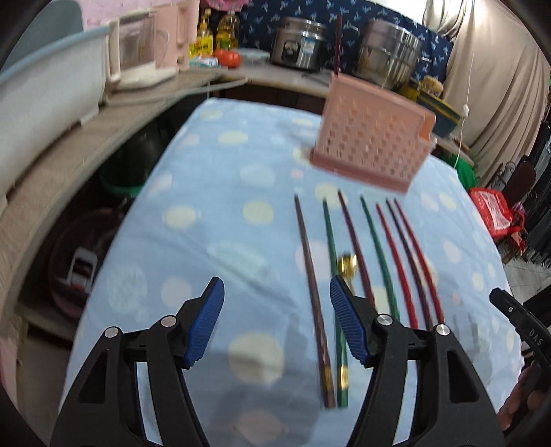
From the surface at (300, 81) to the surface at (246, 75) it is 18.5 centimetres.
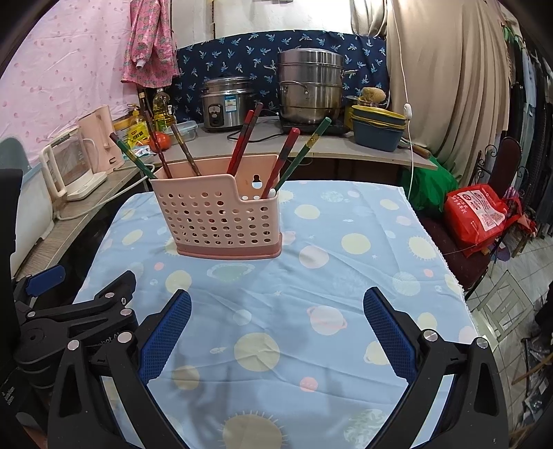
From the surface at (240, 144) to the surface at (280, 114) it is 71.2 centimetres.
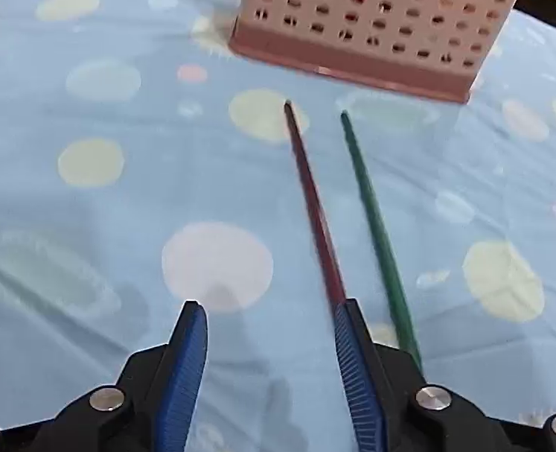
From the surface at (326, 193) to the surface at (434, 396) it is 16.7 centimetres.
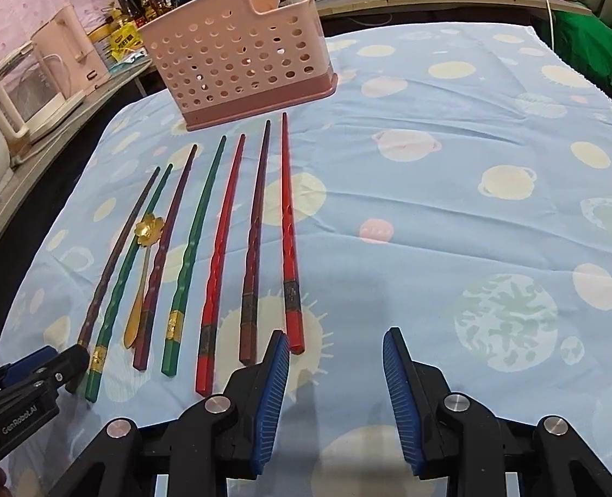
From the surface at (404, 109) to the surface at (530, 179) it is 13.1 centimetres.
